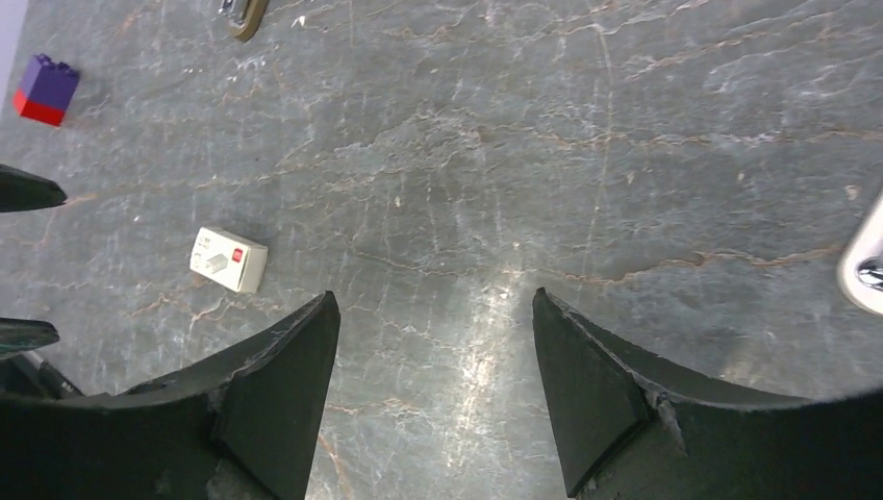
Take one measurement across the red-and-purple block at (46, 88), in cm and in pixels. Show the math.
Real size: about 6.3 cm
Edge pixels: (33, 118), (58, 62)
Apparent size = sqrt((58 - 33)^2 + (118 - 62)^2) = 61 px
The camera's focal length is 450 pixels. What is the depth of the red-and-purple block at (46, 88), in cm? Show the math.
Depth = focal length * real size / apparent size = 450 * 6.3 / 61 = 46.5 cm
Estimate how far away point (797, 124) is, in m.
0.164
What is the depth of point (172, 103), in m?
0.370
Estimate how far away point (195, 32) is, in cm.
36.6
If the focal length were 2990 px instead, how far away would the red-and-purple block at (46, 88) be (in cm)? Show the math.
Depth = focal length * real size / apparent size = 2990 * 6.3 / 61 = 308.8 cm
